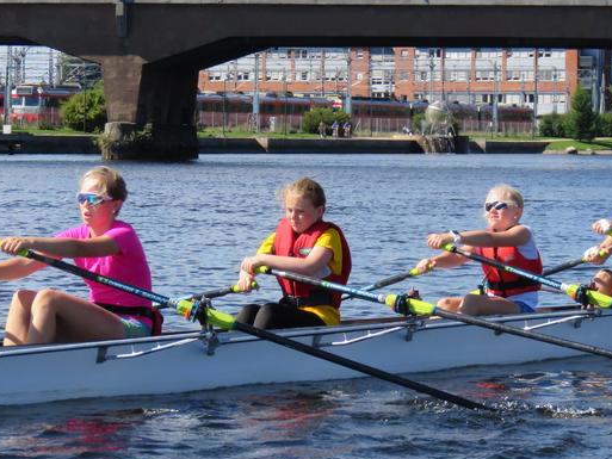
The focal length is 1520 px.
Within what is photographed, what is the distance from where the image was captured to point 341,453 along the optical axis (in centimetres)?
1108

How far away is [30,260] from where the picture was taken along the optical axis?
1173 centimetres

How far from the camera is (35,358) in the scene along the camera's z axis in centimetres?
1174

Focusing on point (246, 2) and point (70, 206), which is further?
point (246, 2)

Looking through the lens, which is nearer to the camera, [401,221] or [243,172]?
[401,221]

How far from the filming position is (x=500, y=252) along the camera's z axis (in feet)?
47.9

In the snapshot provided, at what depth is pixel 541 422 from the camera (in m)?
12.2

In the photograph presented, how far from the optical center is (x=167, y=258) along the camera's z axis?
24980mm

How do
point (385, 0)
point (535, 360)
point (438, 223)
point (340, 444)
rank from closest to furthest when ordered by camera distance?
point (340, 444)
point (535, 360)
point (438, 223)
point (385, 0)

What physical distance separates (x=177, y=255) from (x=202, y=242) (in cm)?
258

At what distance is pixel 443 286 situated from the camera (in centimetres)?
2108

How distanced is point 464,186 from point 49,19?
2043 cm

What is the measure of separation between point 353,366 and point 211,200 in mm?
28698

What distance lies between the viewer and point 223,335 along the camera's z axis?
1267 centimetres

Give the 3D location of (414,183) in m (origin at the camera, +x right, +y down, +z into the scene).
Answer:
(3.99, -1.71, 55.86)

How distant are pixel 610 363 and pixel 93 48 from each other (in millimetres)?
51154

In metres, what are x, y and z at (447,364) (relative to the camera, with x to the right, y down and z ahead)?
(1.29, 1.23, 13.92)

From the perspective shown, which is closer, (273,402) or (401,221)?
(273,402)

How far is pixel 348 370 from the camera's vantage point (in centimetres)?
1342

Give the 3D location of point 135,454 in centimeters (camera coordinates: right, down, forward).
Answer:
(-121, 159, 1092)

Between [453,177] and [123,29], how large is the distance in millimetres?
15126

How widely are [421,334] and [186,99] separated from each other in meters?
60.2

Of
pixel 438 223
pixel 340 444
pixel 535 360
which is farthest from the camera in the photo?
pixel 438 223
